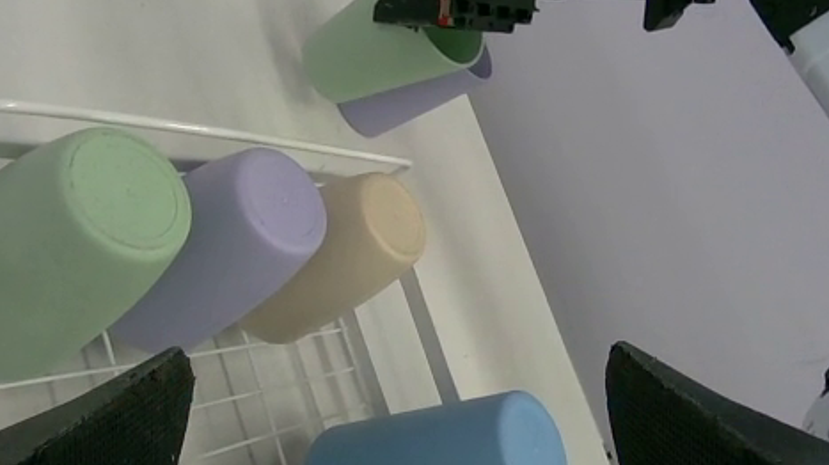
Question: How far does the purple cup @ (258, 229) sit to either side of the jaws?
Answer: Probably 2.2in to the left.

Question: What's the spacing between the jaw tips and the green cup @ (357, 57)?
Answer: 16.2in in a straight line.

Question: Align with the blue cup @ (490, 451): left or right?
Answer: Right!

Question: How far is the beige cup @ (377, 226) laterally from where the fingertips are?
Answer: Just about 0.4in to the left.

Question: What's the range from the camera to the beige cup @ (377, 226)?
Answer: Close to 13.8in.

Question: How far past the fingertips, in the pointing direction, is the purple cup @ (258, 229)?
Answer: 4.5in along the approach axis.

